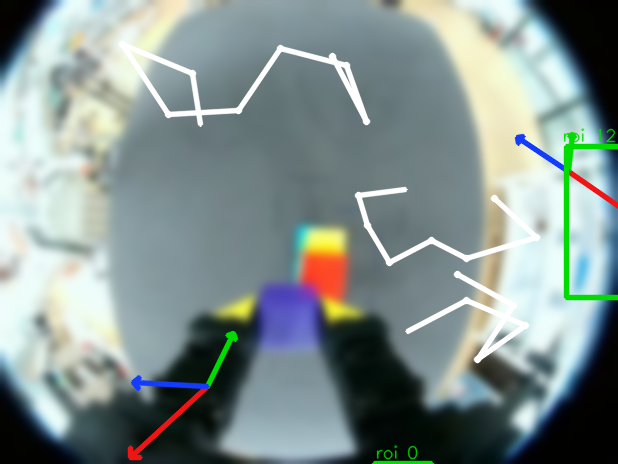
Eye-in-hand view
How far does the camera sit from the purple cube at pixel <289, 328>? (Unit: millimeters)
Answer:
100 mm
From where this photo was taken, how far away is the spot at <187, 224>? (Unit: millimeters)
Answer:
253 mm
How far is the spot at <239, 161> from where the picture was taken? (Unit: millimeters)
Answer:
250 mm
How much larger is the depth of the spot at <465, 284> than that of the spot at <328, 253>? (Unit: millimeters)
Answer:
89 mm
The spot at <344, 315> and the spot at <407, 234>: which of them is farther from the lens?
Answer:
the spot at <407, 234>
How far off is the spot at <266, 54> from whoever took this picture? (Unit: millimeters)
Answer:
251 mm
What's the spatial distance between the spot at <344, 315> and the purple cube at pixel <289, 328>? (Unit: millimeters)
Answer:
31 mm
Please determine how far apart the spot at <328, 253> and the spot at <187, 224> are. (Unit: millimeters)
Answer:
208 mm
